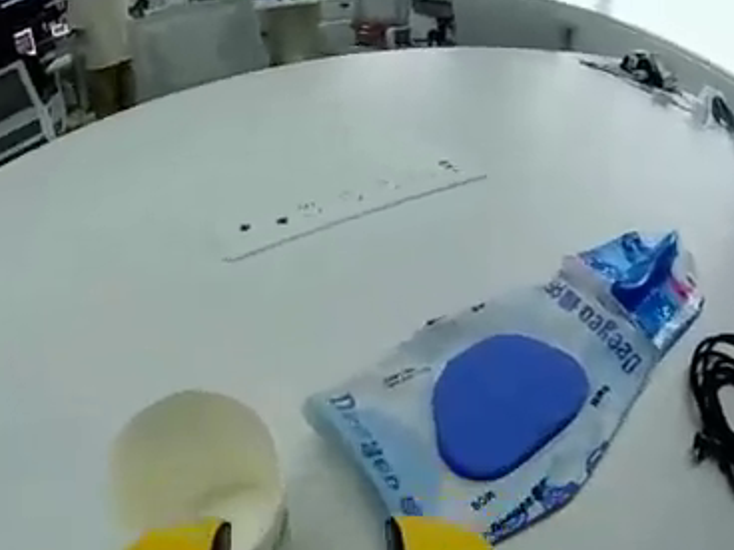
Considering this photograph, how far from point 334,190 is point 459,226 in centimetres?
12.5

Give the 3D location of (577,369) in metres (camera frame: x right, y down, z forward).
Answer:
(0.134, 0.054, 0.237)

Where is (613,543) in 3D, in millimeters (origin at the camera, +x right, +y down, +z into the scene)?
(140, 134, 163)

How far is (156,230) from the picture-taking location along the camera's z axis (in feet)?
1.187

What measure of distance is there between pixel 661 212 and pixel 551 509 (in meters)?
0.408

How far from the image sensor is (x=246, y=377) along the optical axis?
0.241 m

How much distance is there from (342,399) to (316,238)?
170 millimetres

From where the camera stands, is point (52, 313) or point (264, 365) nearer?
point (264, 365)

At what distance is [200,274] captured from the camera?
0.312m

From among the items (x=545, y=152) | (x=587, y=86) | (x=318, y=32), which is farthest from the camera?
(x=318, y=32)

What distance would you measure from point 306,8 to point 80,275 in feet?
10.478

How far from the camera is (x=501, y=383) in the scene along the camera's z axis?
226 millimetres

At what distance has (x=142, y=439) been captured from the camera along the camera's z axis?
0.131 metres

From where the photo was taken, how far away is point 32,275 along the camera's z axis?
1.049ft

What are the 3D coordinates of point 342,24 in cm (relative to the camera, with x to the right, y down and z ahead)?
(-11.5, -181.8, 265.7)

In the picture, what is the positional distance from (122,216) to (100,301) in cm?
13.5

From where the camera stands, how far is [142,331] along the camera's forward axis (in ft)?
0.876

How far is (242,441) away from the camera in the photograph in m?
0.144

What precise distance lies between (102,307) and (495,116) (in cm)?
57.2

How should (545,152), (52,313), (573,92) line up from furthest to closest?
(573,92), (545,152), (52,313)

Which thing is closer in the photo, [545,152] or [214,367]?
[214,367]

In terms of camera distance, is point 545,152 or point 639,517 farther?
point 545,152

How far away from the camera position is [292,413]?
0.224 m
